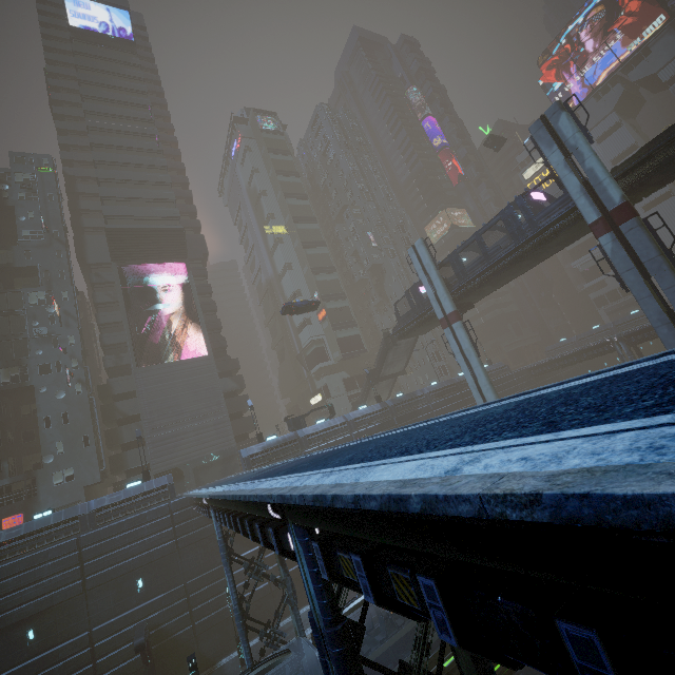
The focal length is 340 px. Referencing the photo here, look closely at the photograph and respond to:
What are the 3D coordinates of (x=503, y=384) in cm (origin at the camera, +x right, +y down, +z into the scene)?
(2462, 696, 5003)

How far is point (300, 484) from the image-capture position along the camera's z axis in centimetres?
508

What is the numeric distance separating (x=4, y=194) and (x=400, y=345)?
5387cm

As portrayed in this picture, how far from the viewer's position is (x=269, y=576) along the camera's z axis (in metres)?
17.0

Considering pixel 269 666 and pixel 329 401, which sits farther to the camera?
pixel 329 401

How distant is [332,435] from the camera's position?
36.2m

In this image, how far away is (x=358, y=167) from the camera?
78.8 metres

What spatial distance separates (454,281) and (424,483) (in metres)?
38.7

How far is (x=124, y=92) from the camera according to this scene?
51.5 meters

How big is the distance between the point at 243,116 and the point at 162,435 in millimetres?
73704

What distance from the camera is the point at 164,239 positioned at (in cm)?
4591

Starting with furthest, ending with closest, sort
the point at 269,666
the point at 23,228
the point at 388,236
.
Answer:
the point at 388,236 > the point at 23,228 > the point at 269,666

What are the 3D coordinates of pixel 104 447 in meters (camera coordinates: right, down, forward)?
(-32.32, 15.32, 46.91)

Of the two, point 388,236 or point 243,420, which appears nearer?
point 243,420

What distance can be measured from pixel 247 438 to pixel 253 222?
51033 millimetres

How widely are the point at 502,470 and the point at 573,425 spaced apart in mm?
784

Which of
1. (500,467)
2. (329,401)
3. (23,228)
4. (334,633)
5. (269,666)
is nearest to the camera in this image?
(500,467)

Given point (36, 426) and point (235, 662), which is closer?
point (235, 662)

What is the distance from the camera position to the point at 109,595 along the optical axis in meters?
24.0

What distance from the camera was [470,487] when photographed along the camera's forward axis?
174 cm

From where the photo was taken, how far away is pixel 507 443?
8.44 ft

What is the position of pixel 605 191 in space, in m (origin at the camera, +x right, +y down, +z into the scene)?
(16.04, -8.73, 20.17)

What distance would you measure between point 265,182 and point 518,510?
79.8m
